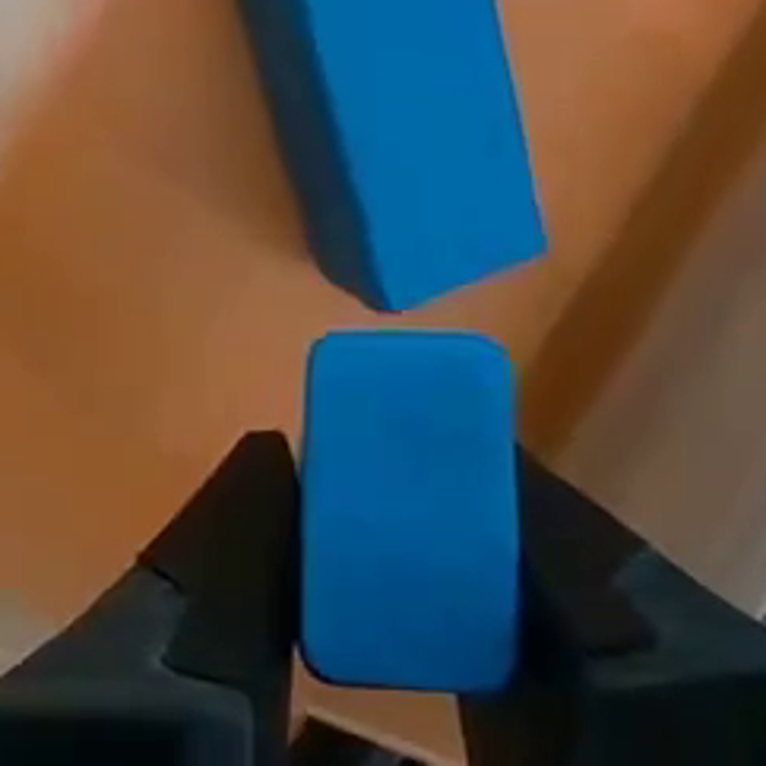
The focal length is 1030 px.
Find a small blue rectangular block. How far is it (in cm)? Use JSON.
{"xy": [413, 508], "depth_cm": 7.4}
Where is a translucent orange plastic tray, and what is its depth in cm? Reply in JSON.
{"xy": [166, 299], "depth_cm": 17.5}
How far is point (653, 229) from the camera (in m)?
0.200
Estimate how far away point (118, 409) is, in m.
0.178
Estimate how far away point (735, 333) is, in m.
0.186
